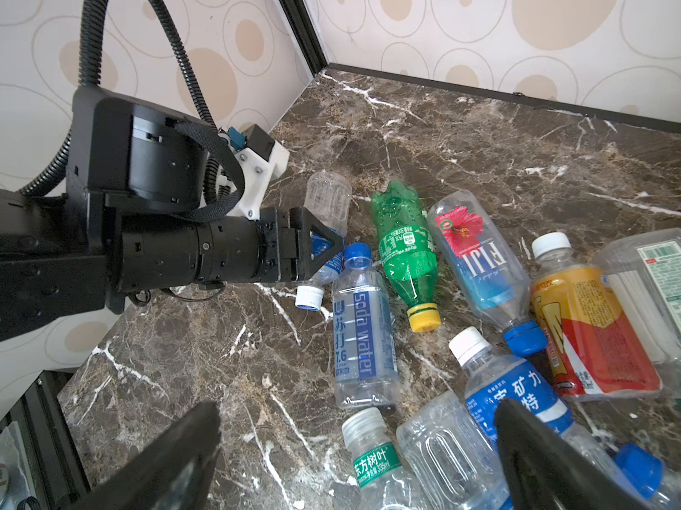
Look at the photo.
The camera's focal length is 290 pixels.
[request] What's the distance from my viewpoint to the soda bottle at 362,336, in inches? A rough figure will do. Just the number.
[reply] 11
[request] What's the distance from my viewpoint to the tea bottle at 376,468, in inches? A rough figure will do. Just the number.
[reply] 9
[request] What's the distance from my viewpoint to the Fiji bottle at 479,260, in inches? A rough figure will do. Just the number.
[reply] 10
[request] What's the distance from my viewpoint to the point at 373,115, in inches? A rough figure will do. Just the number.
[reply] 19
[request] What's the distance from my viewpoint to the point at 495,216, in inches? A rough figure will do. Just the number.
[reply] 13
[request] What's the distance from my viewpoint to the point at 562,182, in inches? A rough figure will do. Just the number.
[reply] 12
